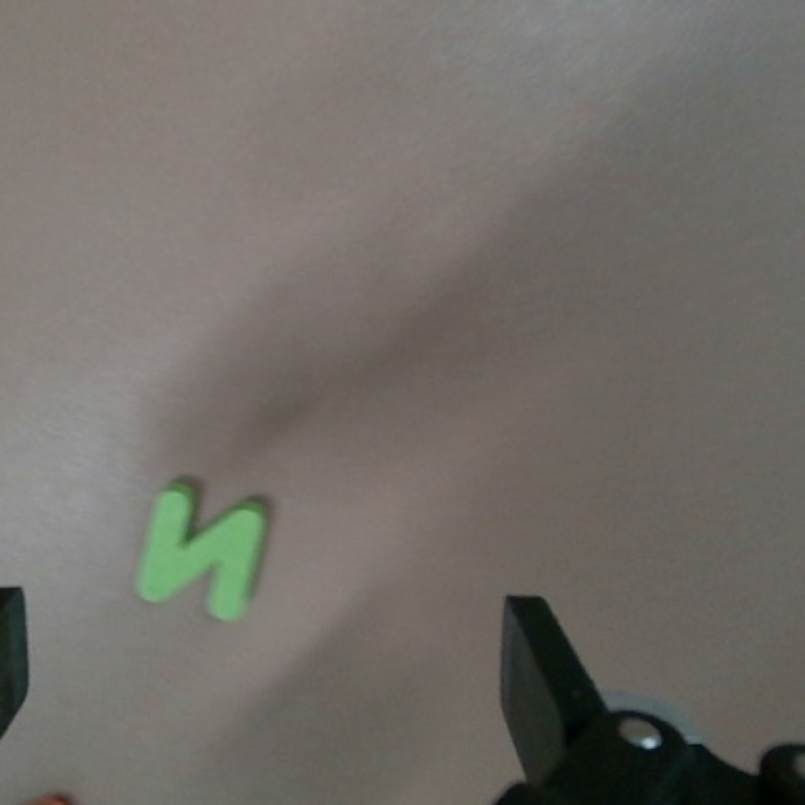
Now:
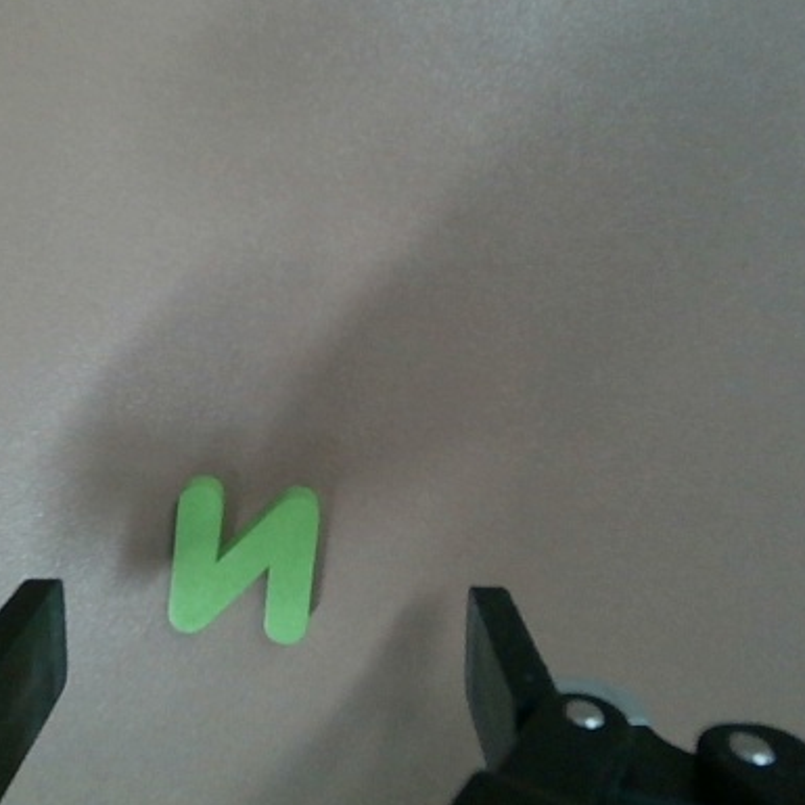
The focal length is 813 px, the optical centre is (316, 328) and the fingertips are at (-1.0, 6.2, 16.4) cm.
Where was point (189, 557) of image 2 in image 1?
[157, 543]
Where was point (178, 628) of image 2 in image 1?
[141, 597]
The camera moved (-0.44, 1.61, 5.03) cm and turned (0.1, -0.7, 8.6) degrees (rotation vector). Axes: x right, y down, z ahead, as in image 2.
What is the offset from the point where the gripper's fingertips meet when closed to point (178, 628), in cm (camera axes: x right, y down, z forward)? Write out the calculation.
Match in image 1: (141, 597)
Lens distortion: small
With the camera's turn undone = (141, 597) rotated by (-0.1, 0.7, -8.6) degrees = (193, 620)
Parallax in x = 193 - 178 = 15 px
Pixels from centre = 193 - 316 = -123 px
Depth = (focal length * move right - pixels from centre * move ahead) / parallax = (813 * (-0.44) - (-123) * 5.03) / 15 = (-357.72 - (-618.69)) / 15 = 260.97 / 15 = 17.4 cm
Right of the camera = (x - centre x) * depth / focal length = (178 - 316) * 17.4 / 813 = -3.0 cm
Down from the camera = (y - centre y) * depth / focal length = (628 - 328) * 17.4 / 813 = 6.4 cm
Offset = (right, down, depth) - fingertips = (-3.0, 6.4, 17.4) - (-1.0, 6.2, 16.4) = (-2.0, 0.2, 1.0) cm
Is that point where the fingertips would close? maybe
